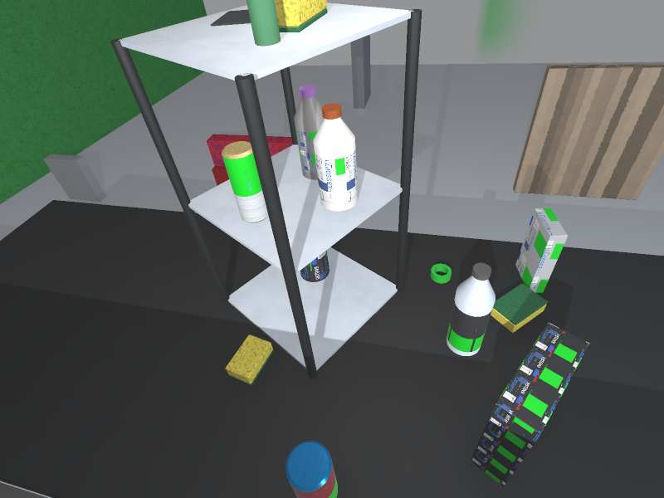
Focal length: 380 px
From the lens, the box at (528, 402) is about 0.488 metres away.
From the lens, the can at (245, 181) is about 0.612 metres away.
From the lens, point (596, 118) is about 2.151 metres away.
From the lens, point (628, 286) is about 0.865 metres away.
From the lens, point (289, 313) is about 0.882 metres away.
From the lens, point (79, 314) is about 0.945 metres away.
